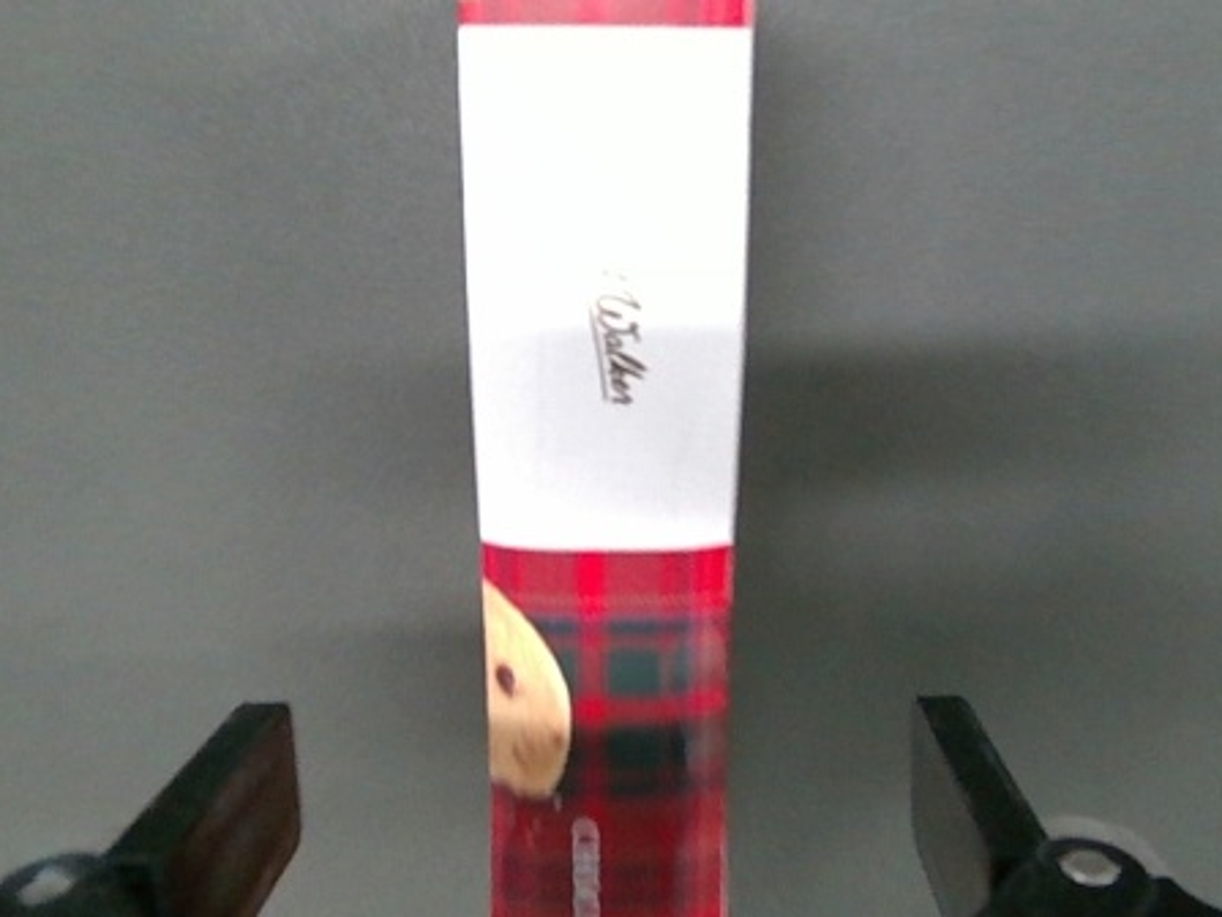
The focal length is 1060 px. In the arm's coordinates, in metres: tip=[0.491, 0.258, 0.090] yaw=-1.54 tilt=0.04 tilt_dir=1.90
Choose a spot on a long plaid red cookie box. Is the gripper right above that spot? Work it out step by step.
Long plaid red cookie box: pixel (604, 405)
Going straight down, the gripper lands at: (594, 702)
Gap right in the picture ≈ 0.005 m
Gap up in the picture ≈ 0.050 m
Picture right, in the arm's axes = (cos(yaw), sin(yaw)) = (cos(-1.54), sin(-1.54)) = (0.031, -1.000)
Picture up, in the arm's axes = (-sin(yaw), cos(yaw)) = (1.000, 0.031)
Move = gap right · picture right + gap up · picture up = 0.005 · (0.031, -1.000) + 0.050 · (1.000, 0.031) = (0.050, -0.003) m
New position = tip + move = (0.491, 0.258) + (0.050, -0.003) = (0.541, 0.255) m
Distance to move = √(0.050² + (-0.003)²) = 0.050 m
Lined up (within 0.02 m)? 0.050 ≥ 0.02, so no
